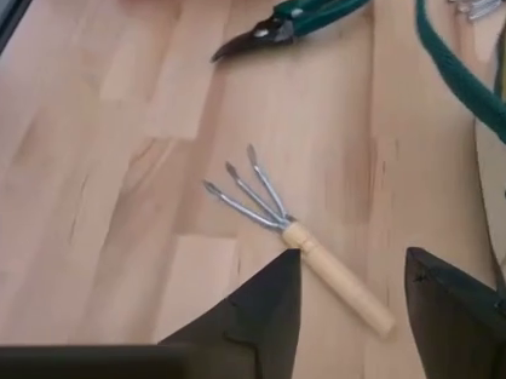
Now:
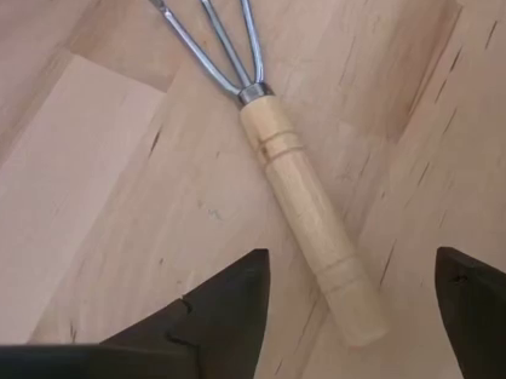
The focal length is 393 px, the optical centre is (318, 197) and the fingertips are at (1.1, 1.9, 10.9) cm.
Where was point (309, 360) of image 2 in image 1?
[363, 355]
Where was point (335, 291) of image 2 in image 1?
[363, 310]
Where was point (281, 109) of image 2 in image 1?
[303, 227]
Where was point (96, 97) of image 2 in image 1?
[199, 254]
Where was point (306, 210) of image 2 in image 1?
[333, 272]
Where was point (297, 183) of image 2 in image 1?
[324, 261]
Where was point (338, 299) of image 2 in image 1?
[366, 312]
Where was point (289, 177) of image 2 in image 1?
[319, 259]
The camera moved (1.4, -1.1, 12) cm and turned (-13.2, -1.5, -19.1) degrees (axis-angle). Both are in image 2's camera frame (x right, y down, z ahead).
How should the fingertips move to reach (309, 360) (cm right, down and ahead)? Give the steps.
In image 1: (363, 355)
Lens distortion: small
Corrected for the turn = (363, 355) rotated by (13.2, 1.5, 19.1) degrees = (334, 266)
Disparity in y = 266 - 360 = -94 px
Pixels from centre = 266 - 197 = 69 px
Depth = (focal length * move down - pixels from centre * move ahead) / disparity = (393 * (-1.1) - 69 * 12) / (-94) = (-432.3 - 828) / (-94) = -1260.3 / (-94) = 13.4 cm
Right of the camera = (x - centre x) * depth / focal length = (309 - 318) * 13.4 / 393 = -0.3 cm
Down from the camera = (y - centre y) * depth / focal length = (360 - 197) * 13.4 / 393 = 5.6 cm
Offset = (right, down, depth) - fingertips = (-0.3, 5.6, 13.4) - (1.1, 1.9, 10.9) = (-1.4, 3.7, 2.5) cm
Between the fingers? no
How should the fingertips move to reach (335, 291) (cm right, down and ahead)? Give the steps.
In image 1: (363, 310)
Lens distortion: small
Corrected for the turn = (363, 310) rotated by (13.2, 1.5, 19.1) degrees = (348, 228)
Disparity in y = 228 - 291 = -63 px
Pixels from centre = 228 - 197 = 31 px
Depth = (focal length * move down - pixels from centre * move ahead) / disparity = (393 * (-1.1) - 31 * 12) / (-63) = (-432.3 - 372) / (-63) = -804.3 / (-63) = 12.8 cm
Right of the camera = (x - centre x) * depth / focal length = (335 - 318) * 12.8 / 393 = 0.6 cm
Down from the camera = (y - centre y) * depth / focal length = (291 - 197) * 12.8 / 393 = 3.1 cm
Offset = (right, down, depth) - fingertips = (0.6, 3.1, 12.8) - (1.1, 1.9, 10.9) = (-0.5, 1.2, 1.9) cm
Between the fingers? no
